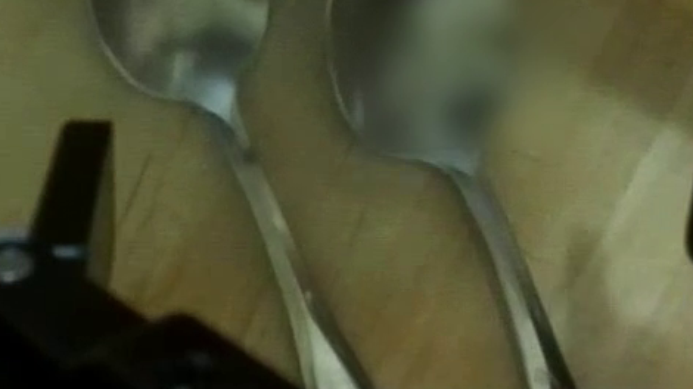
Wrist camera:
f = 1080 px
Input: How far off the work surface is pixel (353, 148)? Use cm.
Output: 0.0
